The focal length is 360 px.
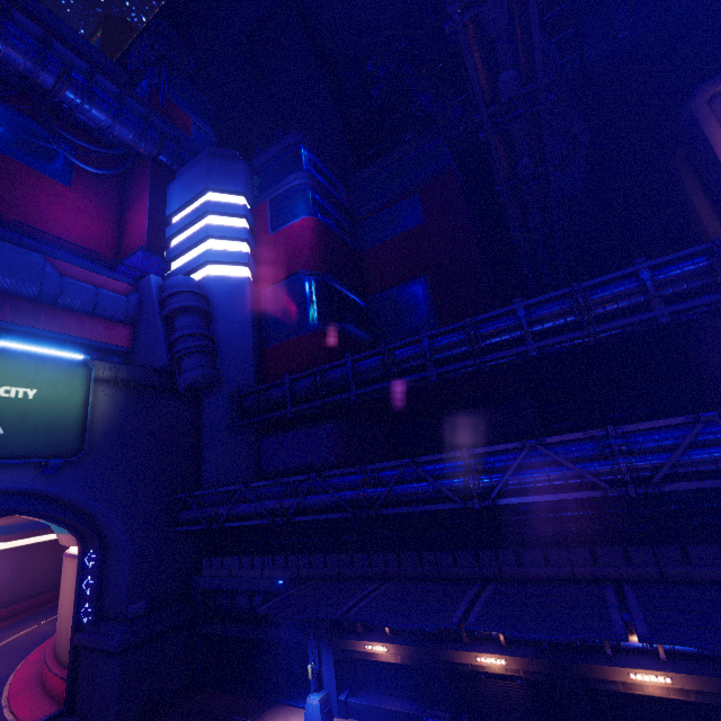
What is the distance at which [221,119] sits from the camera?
62031 mm

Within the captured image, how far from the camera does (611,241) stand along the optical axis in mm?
35906

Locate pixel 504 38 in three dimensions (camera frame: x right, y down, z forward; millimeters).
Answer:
(4962, -11111, 12453)

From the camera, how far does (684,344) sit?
76.2 ft

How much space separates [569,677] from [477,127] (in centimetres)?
5835

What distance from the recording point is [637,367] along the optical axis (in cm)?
3094

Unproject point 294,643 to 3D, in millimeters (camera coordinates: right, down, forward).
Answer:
(-3456, 14859, 18906)

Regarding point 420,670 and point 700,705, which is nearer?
point 700,705

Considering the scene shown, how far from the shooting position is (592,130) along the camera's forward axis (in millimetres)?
45344

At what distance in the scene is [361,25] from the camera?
51688 mm

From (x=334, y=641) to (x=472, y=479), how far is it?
35.2 feet

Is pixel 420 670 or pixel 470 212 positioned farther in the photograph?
pixel 470 212

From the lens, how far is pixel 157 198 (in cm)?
3547

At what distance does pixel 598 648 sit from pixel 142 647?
2183 cm

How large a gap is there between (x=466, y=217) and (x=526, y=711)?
30.9 m

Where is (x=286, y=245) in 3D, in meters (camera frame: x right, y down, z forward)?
(-6.20, -9.70, 30.30)

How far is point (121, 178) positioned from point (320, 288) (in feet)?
90.7

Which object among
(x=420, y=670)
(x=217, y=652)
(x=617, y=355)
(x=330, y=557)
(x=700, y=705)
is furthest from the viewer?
(x=617, y=355)

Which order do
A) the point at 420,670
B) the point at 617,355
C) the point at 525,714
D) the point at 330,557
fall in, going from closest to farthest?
the point at 525,714
the point at 420,670
the point at 330,557
the point at 617,355

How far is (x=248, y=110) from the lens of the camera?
201ft

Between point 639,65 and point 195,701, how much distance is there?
7335 centimetres

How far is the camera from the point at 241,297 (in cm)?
2994

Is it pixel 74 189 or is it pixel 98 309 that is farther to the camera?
pixel 74 189
